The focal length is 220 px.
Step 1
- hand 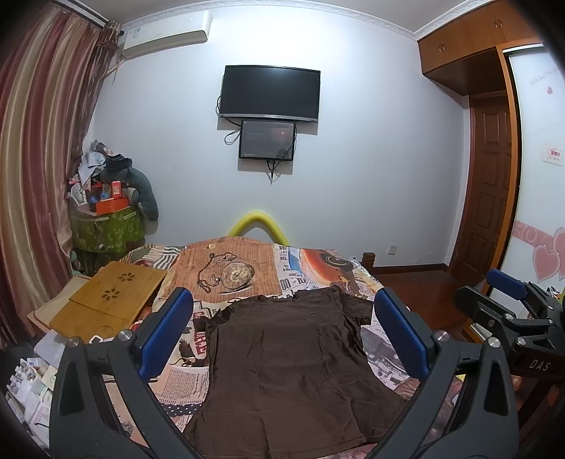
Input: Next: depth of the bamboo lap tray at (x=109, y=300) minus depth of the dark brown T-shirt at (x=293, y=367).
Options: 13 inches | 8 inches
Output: 8 inches
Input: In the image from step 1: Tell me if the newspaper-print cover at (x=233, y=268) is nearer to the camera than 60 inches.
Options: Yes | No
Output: Yes
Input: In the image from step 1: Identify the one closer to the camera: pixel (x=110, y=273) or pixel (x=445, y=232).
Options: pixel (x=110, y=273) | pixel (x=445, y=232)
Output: pixel (x=110, y=273)
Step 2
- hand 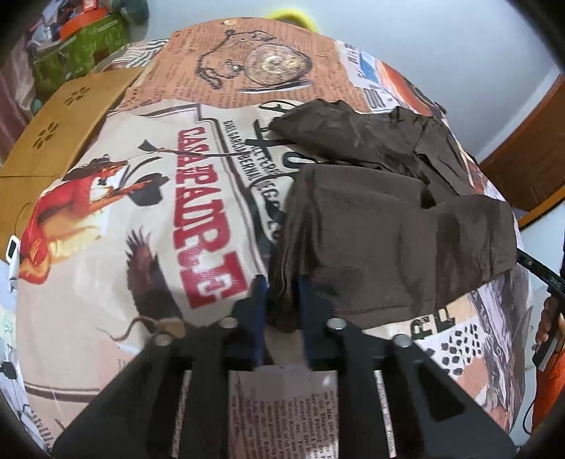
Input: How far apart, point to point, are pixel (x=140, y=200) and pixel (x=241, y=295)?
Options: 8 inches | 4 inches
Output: 4 inches
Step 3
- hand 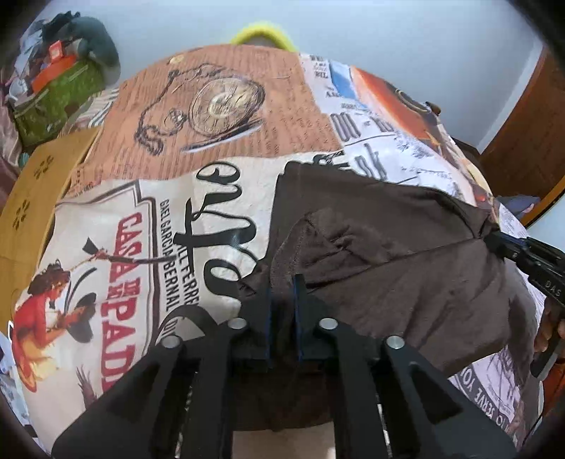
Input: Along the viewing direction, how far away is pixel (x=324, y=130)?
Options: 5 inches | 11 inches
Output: 11 inches
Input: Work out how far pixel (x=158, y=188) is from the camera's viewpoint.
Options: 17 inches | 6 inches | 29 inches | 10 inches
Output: 10 inches
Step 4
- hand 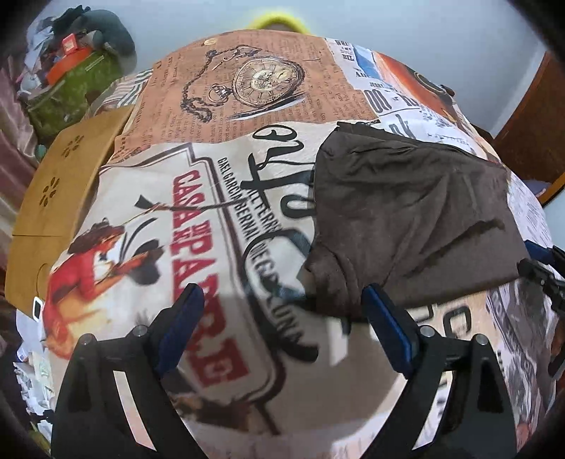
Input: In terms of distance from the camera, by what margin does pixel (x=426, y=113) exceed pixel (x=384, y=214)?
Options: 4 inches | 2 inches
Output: 4 inches
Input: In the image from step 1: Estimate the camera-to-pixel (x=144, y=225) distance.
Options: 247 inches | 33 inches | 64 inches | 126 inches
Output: 64 inches
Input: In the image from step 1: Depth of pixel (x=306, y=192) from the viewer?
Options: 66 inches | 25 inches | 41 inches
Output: 66 inches
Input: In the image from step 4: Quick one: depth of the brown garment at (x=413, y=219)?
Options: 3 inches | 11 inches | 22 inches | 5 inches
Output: 5 inches
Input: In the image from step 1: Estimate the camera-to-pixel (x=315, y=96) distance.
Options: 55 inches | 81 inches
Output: 55 inches
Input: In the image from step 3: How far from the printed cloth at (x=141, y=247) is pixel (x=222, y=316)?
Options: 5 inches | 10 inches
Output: 5 inches
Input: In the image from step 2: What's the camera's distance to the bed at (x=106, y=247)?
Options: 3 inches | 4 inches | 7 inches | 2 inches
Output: 4 inches
